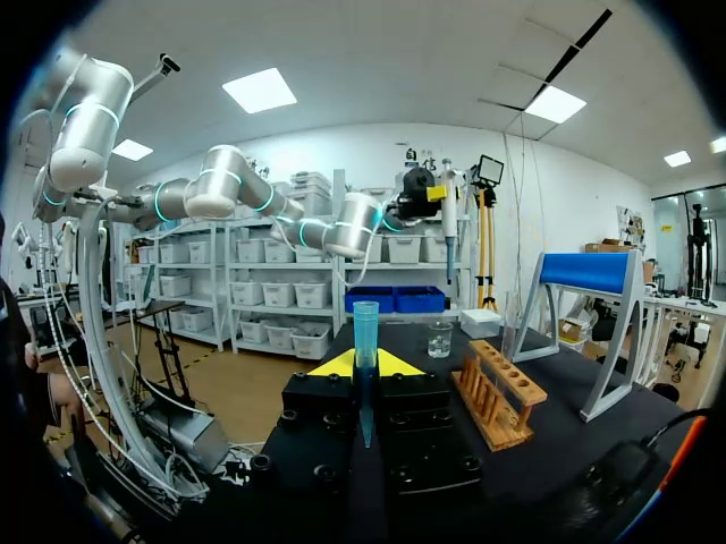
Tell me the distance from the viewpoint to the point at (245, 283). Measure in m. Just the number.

2.10

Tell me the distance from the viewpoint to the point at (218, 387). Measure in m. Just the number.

1.45

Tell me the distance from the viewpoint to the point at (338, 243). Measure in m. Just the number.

0.62

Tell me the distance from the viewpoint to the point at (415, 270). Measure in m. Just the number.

2.53

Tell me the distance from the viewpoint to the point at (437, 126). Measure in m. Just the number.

2.48

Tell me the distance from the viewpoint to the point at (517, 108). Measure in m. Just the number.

1.83

